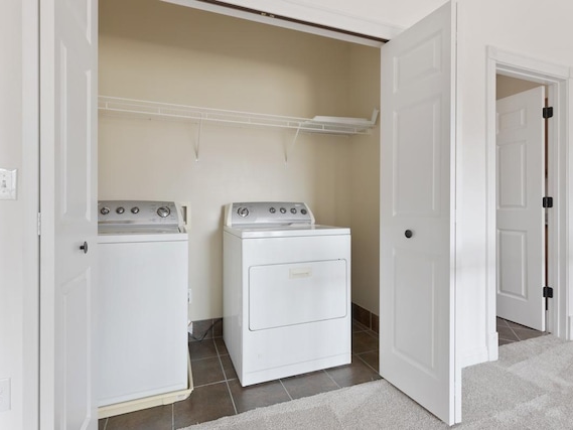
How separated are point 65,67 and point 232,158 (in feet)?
5.01

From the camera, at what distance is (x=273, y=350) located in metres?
1.78

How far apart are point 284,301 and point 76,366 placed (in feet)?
3.51

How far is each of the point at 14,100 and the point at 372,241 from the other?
7.73 ft

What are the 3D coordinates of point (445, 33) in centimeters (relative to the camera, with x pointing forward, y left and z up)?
(138, -72, 82)

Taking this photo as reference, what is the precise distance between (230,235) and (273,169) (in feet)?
2.67

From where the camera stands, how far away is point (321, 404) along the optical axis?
1581 millimetres

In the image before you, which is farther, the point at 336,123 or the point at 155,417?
the point at 336,123

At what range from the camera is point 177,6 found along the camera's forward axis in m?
2.23

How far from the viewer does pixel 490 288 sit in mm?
2031

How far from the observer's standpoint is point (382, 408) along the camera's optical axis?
5.09 feet

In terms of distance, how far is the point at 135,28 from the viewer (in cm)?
211

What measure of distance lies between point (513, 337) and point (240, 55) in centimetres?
316

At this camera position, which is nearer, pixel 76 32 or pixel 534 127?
pixel 76 32

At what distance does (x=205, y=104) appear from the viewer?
2.33 meters

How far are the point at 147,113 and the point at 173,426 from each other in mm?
1885

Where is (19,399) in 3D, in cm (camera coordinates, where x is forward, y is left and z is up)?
(95, 90, -62)

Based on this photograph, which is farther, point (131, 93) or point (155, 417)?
point (131, 93)

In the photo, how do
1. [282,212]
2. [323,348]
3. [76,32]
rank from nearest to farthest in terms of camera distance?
[76,32] → [323,348] → [282,212]

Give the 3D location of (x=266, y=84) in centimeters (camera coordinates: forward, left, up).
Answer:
(254, 18, 113)

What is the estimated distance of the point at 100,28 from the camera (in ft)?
6.62

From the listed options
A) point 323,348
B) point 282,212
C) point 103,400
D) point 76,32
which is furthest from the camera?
point 282,212

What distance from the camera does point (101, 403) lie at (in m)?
1.44
